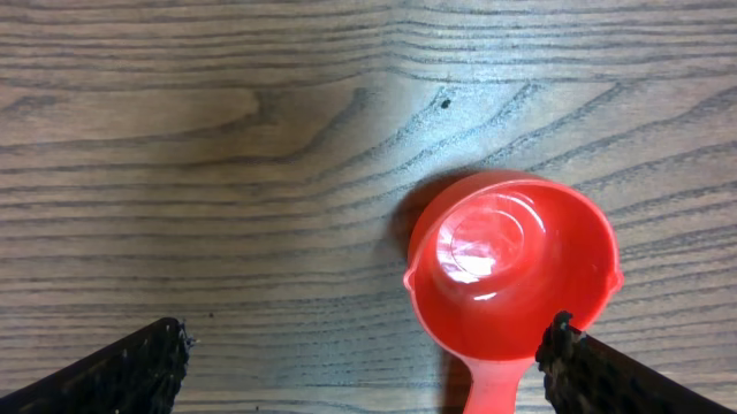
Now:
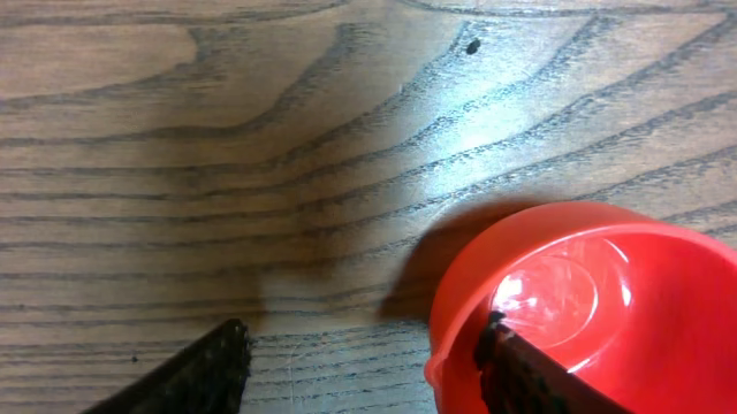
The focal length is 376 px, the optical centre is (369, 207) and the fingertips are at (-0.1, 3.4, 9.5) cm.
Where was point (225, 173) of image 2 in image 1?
[276, 187]
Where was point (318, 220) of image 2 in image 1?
[339, 219]
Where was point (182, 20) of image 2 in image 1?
[250, 85]
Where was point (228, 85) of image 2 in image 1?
[279, 129]
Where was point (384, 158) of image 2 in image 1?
[385, 177]
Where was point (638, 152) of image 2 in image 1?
[558, 174]
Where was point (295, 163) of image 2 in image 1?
[324, 181]
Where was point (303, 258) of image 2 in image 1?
[329, 244]
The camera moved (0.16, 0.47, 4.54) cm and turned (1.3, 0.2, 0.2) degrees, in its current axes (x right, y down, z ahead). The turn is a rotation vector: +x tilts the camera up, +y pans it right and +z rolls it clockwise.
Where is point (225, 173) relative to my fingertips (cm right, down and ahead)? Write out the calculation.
Match in image 1: (276, 187)
Lens distortion: small
Corrected for the turn = (276, 187) rotated by (-1.3, -0.2, -0.2) degrees = (275, 196)
Shift in x = 275 - 225 = 50 px
Pixels from centre = 275 - 369 = -94 px
Depth = (focal length * move right - pixels from centre * move ahead) / shift = (376 * 0.16 - (-94) * 4.54) / 50 = (60.16 - (-426.76)) / 50 = 486.92 / 50 = 9.7 cm
Right of the camera = (x - centre x) * depth / focal length = (225 - 369) * 9.7 / 376 = -3.7 cm
Down from the camera = (y - centre y) * depth / focal length = (173 - 207) * 9.7 / 376 = -0.9 cm
From the fingertips = (right, down, depth) - fingertips = (-3.7, -0.9, 9.7) - (-0.1, 3.4, 9.5) = (-3.6, -4.3, 0.2) cm
If I closed now, would that point be between the fingertips? no
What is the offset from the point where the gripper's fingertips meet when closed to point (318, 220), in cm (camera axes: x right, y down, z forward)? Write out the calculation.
Match in image 1: (339, 219)
Lens distortion: small
Corrected for the turn = (339, 219) rotated by (-1.3, -0.2, -0.2) degrees = (338, 228)
Shift in x = 338 - 318 = 20 px
Pixels from centre = 338 - 369 = -31 px
Depth = (focal length * move right - pixels from centre * move ahead) / shift = (376 * 0.16 - (-31) * 4.54) / 20 = (60.16 - (-140.74)) / 20 = 200.9 / 20 = 10.0 cm
Right of the camera = (x - centre x) * depth / focal length = (318 - 369) * 10.0 / 376 = -1.4 cm
Down from the camera = (y - centre y) * depth / focal length = (220 - 207) * 10.0 / 376 = 0.3 cm
From the fingertips = (right, down, depth) - fingertips = (-1.4, 0.3, 10.0) - (-0.1, 3.4, 9.5) = (-1.3, -3.1, 0.5) cm
If I closed now, would that point be between the fingertips? no
